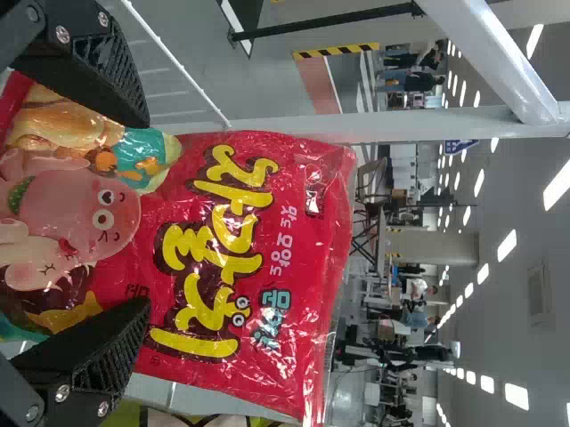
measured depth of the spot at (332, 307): 21.5 centimetres.
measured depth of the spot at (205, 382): 17.3 centimetres.
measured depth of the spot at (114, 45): 12.3 centimetres.
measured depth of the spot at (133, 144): 21.7 centimetres.
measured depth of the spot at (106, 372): 11.9 centimetres.
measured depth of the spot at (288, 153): 22.8 centimetres.
